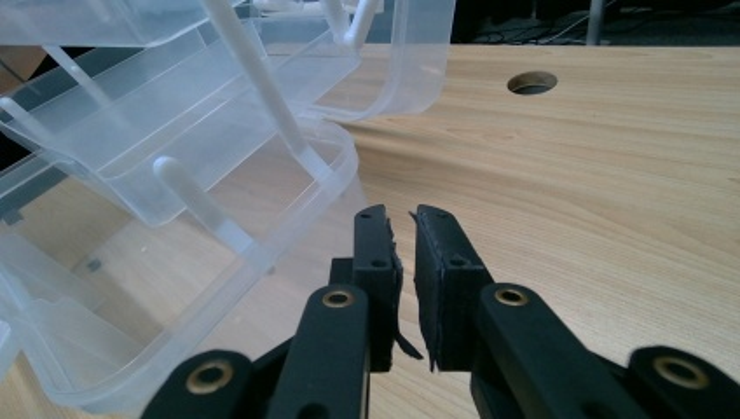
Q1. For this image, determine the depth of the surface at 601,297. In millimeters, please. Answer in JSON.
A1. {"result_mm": 223}

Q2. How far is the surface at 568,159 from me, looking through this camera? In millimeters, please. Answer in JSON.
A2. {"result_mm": 310}

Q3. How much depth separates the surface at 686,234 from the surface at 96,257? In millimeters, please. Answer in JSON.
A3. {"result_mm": 154}

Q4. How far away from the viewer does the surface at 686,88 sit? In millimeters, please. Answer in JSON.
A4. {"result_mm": 332}

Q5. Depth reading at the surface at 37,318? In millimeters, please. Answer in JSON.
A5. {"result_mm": 204}

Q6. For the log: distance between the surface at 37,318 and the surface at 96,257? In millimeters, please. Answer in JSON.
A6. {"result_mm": 213}

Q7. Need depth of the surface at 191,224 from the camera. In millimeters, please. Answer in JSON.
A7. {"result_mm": 385}

